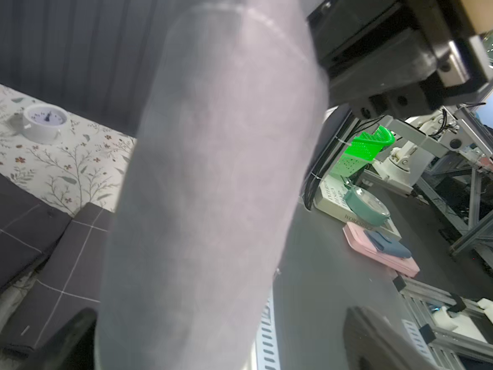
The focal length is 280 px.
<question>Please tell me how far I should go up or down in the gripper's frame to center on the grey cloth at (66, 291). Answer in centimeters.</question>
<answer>Go 21.7 centimeters down.</answer>
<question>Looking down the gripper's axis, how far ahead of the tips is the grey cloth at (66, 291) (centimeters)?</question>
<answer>19.2 centimeters forward.</answer>
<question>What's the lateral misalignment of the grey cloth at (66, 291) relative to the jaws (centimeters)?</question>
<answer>Something like 20.0 centimeters to the left.</answer>
